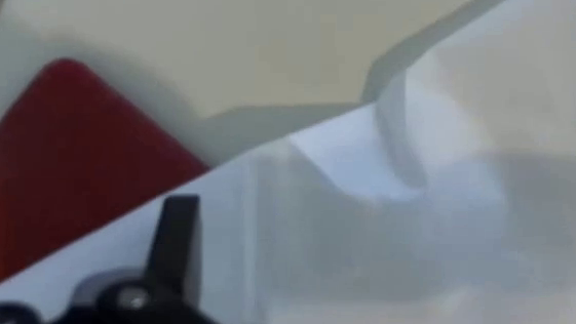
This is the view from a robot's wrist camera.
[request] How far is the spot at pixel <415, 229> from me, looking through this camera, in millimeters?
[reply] 188mm
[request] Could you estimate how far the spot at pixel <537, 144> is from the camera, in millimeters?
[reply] 186mm
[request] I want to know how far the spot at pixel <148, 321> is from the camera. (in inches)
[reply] 4.3in
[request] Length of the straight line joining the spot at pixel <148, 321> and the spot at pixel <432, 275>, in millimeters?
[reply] 100mm
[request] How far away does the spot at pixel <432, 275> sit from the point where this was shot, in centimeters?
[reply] 19.2cm
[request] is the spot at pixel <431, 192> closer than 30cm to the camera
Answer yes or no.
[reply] yes
